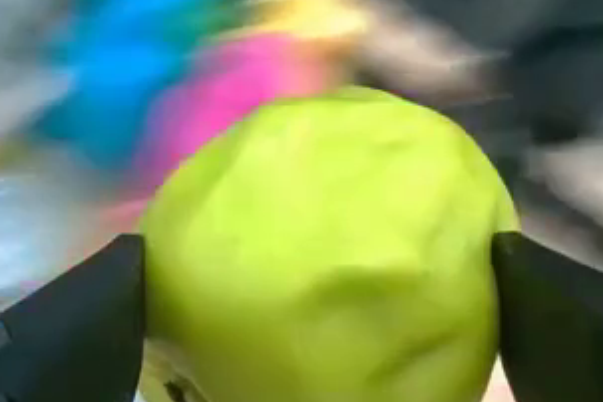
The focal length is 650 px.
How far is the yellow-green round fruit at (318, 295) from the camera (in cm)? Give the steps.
True size ≈ 5.1 cm
Edges: (148, 295), (494, 295)
Apparent size = 494 − 148 = 346 px
Depth = focal length × true size / apparent size = 650 × 5.1 / 346 = 9.6 cm
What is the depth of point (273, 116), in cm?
10.6
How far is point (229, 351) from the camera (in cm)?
8.9
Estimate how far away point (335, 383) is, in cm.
8.7
